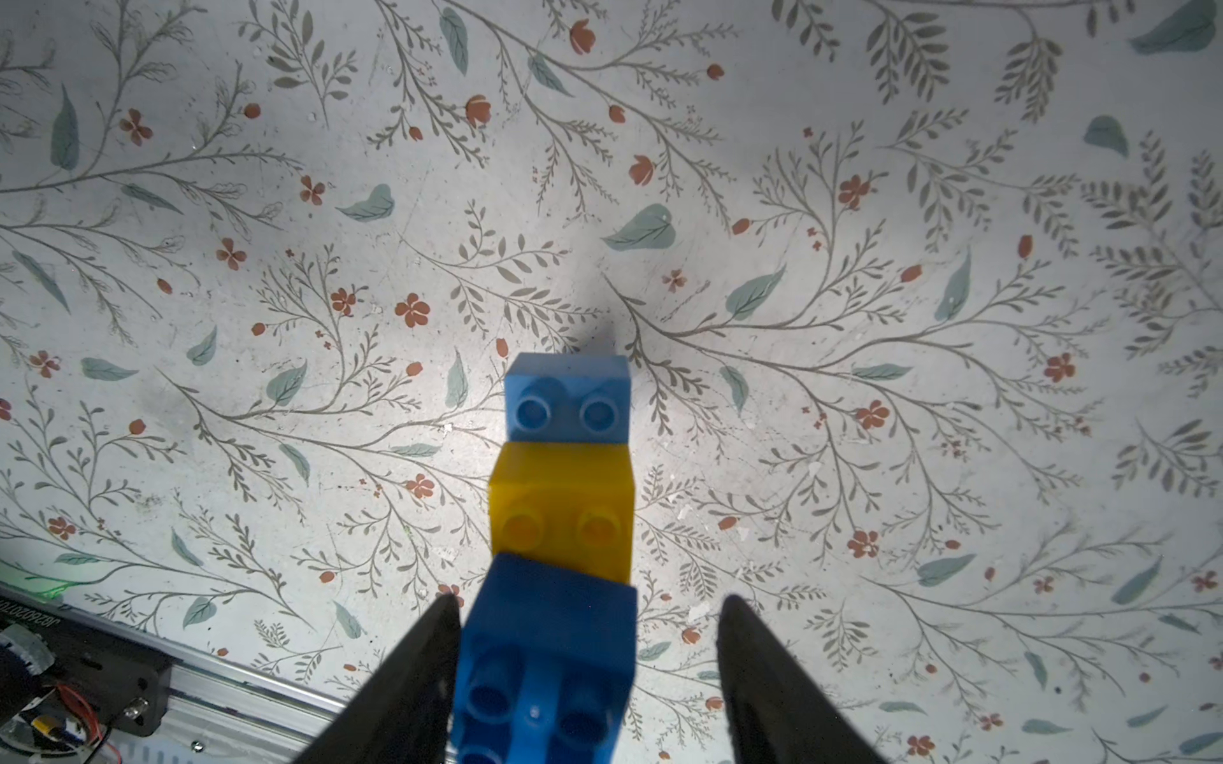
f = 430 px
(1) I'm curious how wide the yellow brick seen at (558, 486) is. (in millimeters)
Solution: That'd be about 30 millimeters.
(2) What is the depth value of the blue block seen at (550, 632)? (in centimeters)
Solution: Its depth is about 7.8 centimeters.
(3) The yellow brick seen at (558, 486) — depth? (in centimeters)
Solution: Roughly 9.0 centimeters.
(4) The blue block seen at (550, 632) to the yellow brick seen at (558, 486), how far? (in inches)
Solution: Roughly 1.0 inches.
